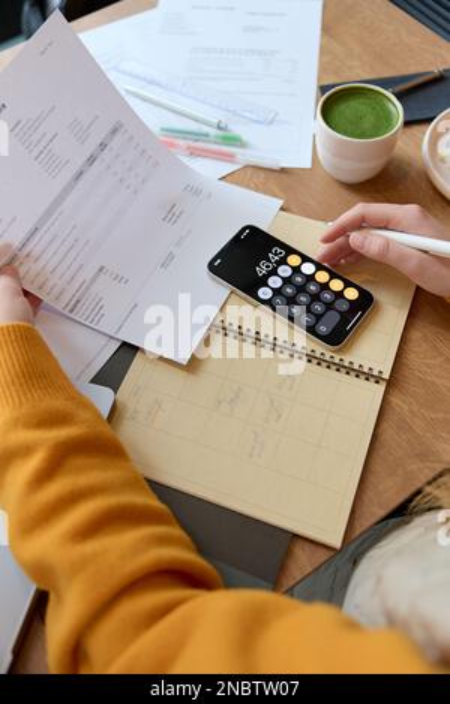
Between the spiral notebook at x=269, y=411 and the green highlighter at x=204, y=137, the object deeper in the scene is the green highlighter.
Tip to tip, the green matcha drink at x=360, y=113 measures about 7.7 centimetres.
From the image, the width of the white stylus pen at x=176, y=108 is estimated at 1.0 centimetres.
The spiral notebook at x=269, y=411 is approximately 21.3 centimetres in width.
Between the white stylus pen at x=176, y=108 and the smartphone at x=291, y=285, the nearer to the camera turns out to be the smartphone.
The overall length of the smartphone at x=291, y=285 works out to 14.7 centimetres.
The width of the smartphone at x=291, y=285 is 6.1 centimetres.
